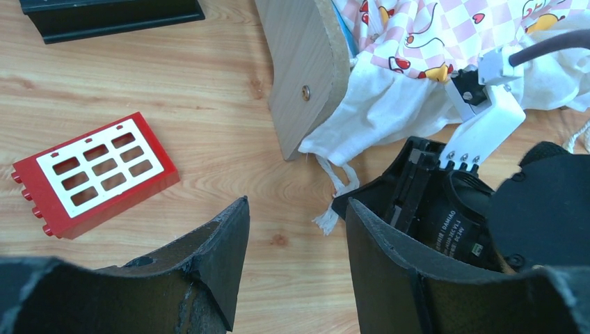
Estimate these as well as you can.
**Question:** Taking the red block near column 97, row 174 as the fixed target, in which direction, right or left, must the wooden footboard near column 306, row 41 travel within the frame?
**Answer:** left

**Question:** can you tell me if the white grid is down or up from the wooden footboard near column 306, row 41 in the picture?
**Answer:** down

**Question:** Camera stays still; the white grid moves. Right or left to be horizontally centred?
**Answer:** right

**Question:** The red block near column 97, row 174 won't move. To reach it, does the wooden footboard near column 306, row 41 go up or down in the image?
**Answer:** down

